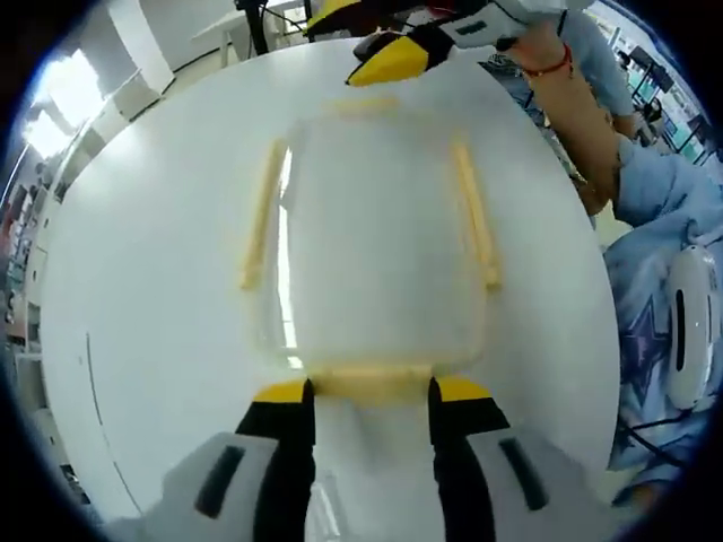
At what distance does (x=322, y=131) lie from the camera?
172 mm

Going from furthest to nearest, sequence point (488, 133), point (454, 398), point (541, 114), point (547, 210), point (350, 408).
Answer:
point (541, 114)
point (488, 133)
point (547, 210)
point (350, 408)
point (454, 398)

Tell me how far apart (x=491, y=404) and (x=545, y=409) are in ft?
0.308

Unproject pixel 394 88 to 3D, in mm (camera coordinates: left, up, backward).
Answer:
(-27, 188, -194)

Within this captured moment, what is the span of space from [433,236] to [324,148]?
0.350 feet

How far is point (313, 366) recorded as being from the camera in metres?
0.121

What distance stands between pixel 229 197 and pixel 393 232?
0.416 feet

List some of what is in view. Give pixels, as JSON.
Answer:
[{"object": "large white table", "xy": [148, 295]}]

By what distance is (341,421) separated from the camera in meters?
0.112

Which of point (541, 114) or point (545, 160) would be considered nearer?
point (545, 160)

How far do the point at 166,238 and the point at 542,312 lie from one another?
29.4 cm

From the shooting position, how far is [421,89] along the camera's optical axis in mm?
194

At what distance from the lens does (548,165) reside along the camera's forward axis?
0.166m

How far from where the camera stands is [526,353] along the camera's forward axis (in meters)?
0.120

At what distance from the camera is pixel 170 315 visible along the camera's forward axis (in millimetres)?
129

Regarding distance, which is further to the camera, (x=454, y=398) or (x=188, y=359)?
(x=188, y=359)

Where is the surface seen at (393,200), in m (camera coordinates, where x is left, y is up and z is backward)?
(-0.017, 0.045, -0.150)

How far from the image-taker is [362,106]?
0.599 feet
